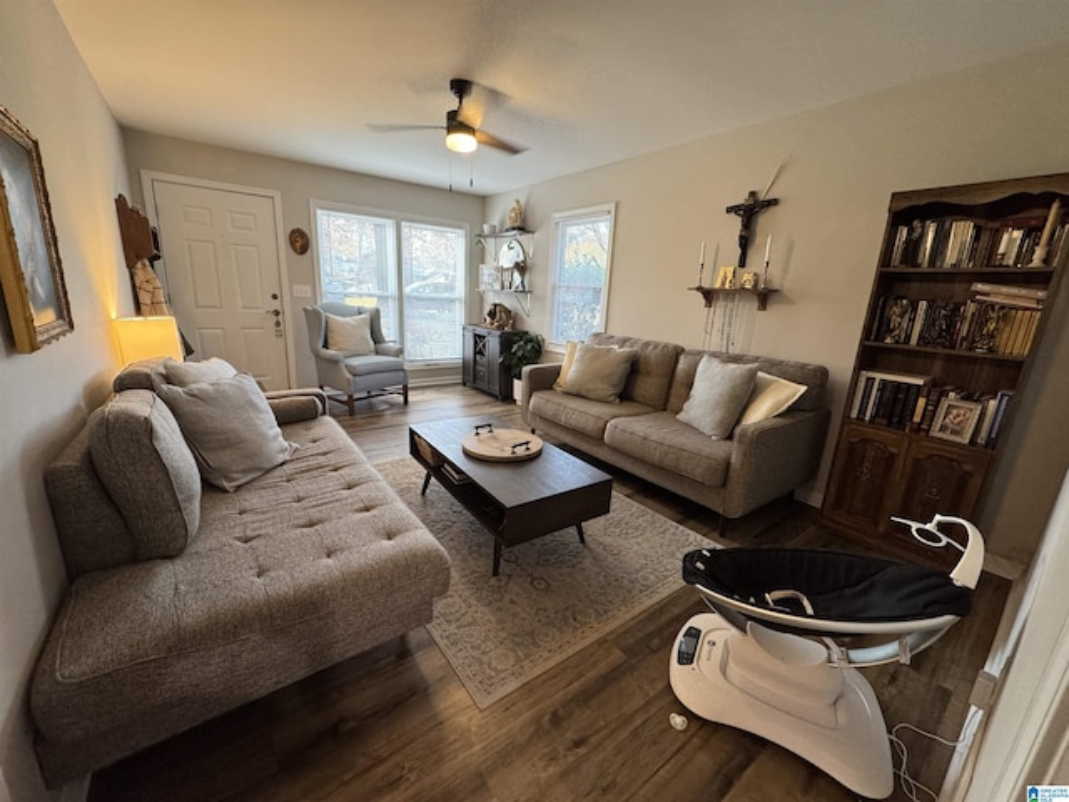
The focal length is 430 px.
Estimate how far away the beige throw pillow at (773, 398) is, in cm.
243.4
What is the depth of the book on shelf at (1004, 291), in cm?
187.8
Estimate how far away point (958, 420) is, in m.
2.02
